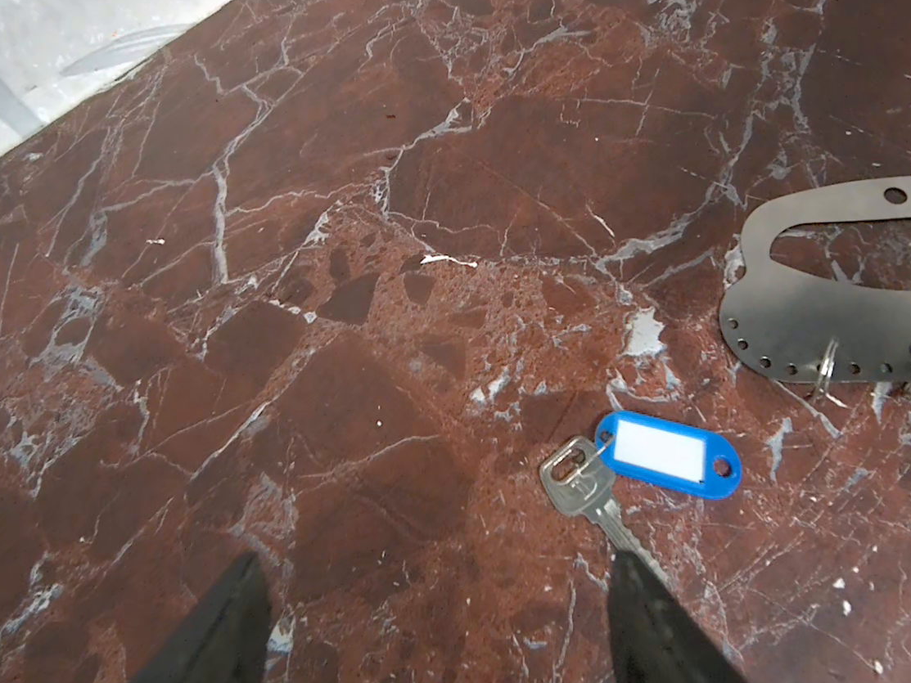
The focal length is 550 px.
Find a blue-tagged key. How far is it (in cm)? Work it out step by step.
Location: (654, 450)
Edges: (660, 485), (676, 424)
Size in pixels = sqrt((676 - 660)**2 + (485 - 424)**2) = 63 px
Actual size ~ 2.1 cm
Depth = focal length * actual size / size in pixels = 550 * 2.1 / 63 = 18.3 cm
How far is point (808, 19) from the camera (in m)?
0.28
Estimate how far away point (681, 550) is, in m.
0.18
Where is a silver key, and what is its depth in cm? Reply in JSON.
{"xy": [583, 494], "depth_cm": 19.8}
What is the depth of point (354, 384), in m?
0.24
